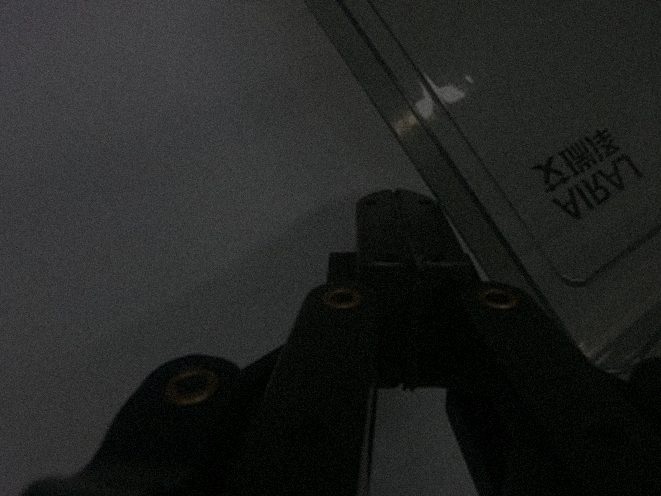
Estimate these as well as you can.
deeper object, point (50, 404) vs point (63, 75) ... point (63, 75)
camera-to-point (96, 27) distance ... 115 mm
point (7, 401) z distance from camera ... 88 mm
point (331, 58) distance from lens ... 124 mm
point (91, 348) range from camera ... 93 mm
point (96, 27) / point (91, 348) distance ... 78 mm
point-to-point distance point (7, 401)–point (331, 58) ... 108 mm
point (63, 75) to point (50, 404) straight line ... 74 mm
